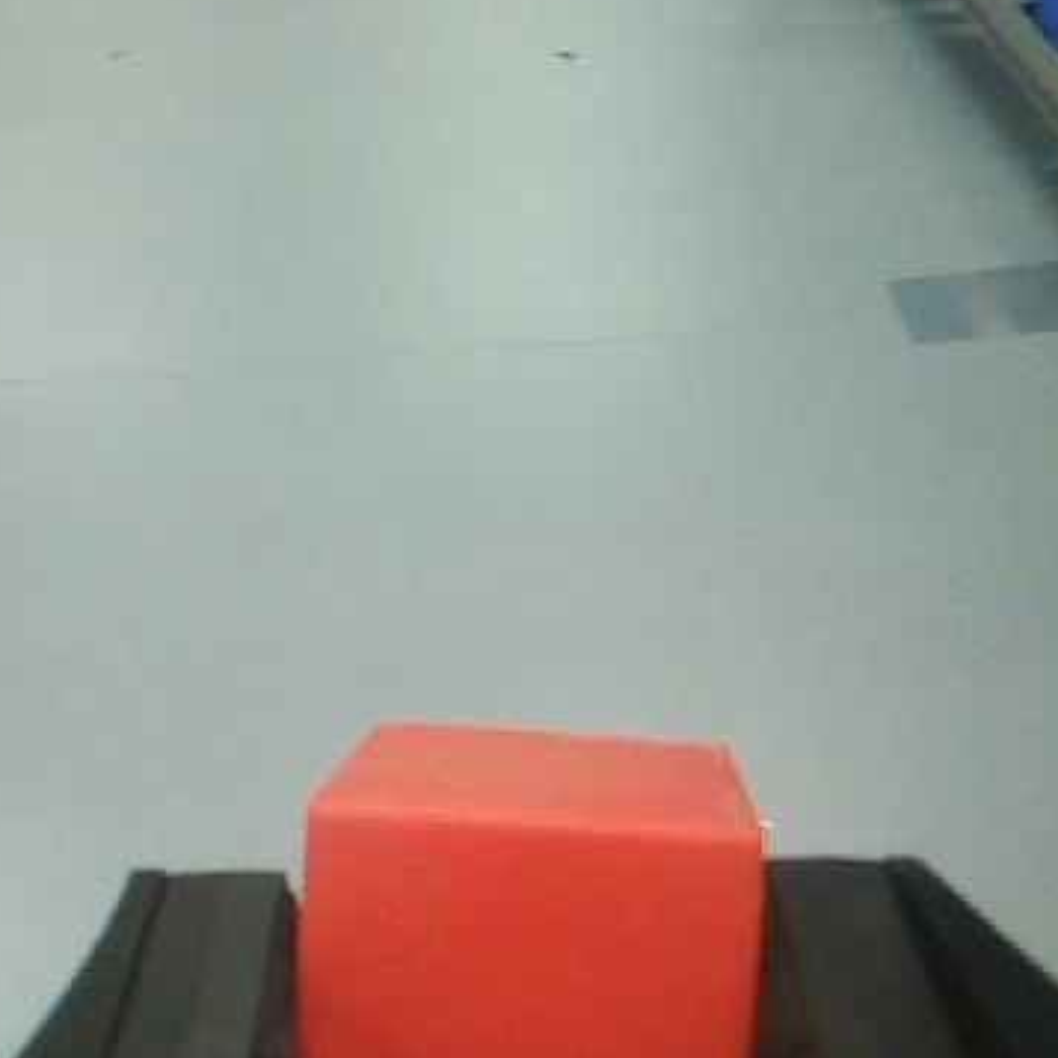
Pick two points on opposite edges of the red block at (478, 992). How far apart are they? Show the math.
Physical size ≈ 3.8 cm
Edge pixels: (300, 980), (753, 1012)
Size in pixels = sqrt((753 - 300)^2 + (1012 - 980)^2) = 454 px
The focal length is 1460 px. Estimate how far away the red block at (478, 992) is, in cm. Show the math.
Distance from the camera = focal length * physical size / size in pixels = 1460 * 3.8 / 454 = 12.2 cm
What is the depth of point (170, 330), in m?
1.852
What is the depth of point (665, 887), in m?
0.122
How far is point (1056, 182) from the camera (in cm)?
194.5
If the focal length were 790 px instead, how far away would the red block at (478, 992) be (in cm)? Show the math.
Distance from the camera = focal length * physical size / size in pixels = 790 * 3.8 / 454 = 6.6 cm
